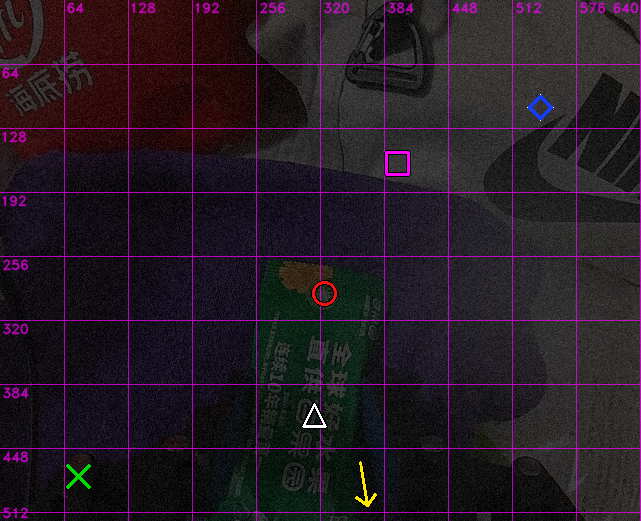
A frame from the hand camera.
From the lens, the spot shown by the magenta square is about 13.3 cm away.
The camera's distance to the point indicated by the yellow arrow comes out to 9.2 cm.
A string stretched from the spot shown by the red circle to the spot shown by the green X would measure 10.7 cm.
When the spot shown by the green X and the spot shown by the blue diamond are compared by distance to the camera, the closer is the spot shown by the green X.
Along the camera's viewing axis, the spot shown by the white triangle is 10.8 cm out.
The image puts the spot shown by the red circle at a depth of 13.2 cm.
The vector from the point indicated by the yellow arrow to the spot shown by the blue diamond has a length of 15.4 cm.
